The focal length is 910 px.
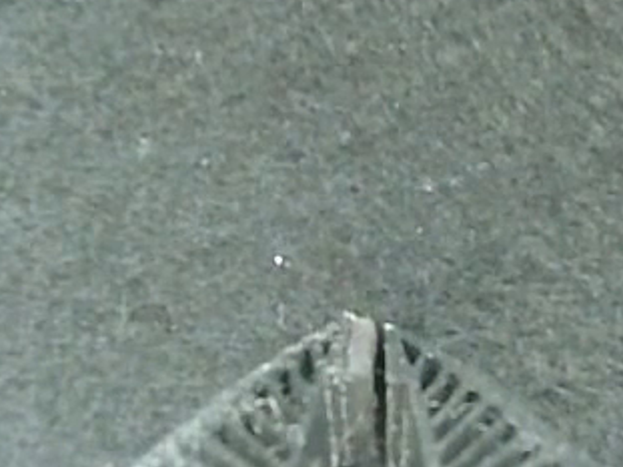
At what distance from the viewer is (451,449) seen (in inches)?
3.95

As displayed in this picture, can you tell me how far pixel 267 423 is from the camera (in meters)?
0.108

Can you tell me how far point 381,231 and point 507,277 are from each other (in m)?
0.021

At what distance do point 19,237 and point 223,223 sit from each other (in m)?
0.034

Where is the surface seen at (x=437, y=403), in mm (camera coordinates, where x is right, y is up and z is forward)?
(15, -21, 110)

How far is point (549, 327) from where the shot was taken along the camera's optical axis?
13.8cm

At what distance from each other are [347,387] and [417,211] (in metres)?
0.034

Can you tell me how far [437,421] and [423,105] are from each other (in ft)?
0.186

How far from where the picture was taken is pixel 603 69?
0.137 m

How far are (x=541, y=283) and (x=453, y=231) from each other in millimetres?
16

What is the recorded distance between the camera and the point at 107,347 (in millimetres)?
152

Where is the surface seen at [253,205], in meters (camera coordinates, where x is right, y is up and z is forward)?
(-0.009, 0.005, 0.148)

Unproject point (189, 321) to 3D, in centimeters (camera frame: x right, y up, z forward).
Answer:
(-2.0, -1.4, 15.0)

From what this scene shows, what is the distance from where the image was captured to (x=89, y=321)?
153 mm

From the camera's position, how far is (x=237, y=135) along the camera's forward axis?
14.9 cm

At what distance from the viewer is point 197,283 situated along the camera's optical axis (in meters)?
0.150

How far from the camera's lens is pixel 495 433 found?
102 mm
